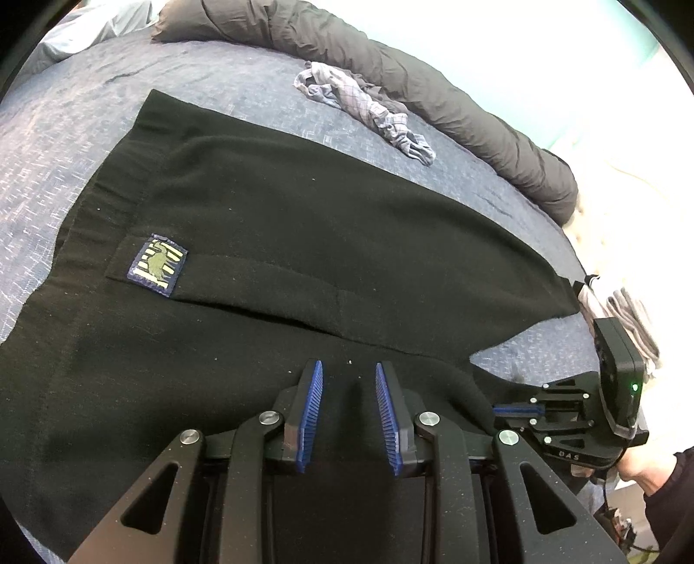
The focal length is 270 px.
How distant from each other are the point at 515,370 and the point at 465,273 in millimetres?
142

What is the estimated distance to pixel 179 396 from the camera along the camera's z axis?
0.093 m

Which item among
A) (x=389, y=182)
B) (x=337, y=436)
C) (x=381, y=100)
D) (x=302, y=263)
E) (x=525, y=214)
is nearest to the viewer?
(x=337, y=436)

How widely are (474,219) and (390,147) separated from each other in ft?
0.626

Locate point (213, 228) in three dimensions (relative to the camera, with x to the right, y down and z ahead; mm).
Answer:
(-83, -41, 145)

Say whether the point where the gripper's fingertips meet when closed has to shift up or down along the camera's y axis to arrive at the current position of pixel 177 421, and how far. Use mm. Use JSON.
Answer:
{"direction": "down", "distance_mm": 20}

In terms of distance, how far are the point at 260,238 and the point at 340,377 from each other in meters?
0.097

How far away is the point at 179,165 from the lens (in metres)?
0.148

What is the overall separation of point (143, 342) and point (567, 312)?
691 mm

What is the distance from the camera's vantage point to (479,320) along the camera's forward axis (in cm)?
24.6

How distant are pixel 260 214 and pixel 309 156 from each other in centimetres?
9.8

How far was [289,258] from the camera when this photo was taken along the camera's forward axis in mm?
164

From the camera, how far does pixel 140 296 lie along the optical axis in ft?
0.338

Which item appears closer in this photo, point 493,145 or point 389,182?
point 389,182

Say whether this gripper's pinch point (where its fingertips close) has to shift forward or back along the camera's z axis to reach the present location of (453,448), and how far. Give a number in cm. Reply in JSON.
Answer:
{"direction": "back", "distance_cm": 7.0}

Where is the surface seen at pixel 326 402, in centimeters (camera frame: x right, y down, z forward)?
(-1.1, 5.6, 13.0)

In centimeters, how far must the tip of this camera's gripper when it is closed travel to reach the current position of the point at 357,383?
2.2

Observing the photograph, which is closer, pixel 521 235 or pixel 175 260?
pixel 175 260

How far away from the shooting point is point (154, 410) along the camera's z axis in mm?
84

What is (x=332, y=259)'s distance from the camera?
18.2 cm

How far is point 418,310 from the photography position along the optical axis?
204mm

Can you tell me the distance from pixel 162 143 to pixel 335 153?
0.559 feet

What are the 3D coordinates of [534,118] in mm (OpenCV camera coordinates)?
(909, -864, 848)

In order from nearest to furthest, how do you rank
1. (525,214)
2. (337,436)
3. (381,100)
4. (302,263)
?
(337,436)
(302,263)
(381,100)
(525,214)

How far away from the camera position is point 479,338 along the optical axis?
0.777 ft

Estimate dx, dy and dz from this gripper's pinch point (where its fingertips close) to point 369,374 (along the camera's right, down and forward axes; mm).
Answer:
(13, 12, 21)

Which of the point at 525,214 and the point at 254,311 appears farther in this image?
the point at 525,214
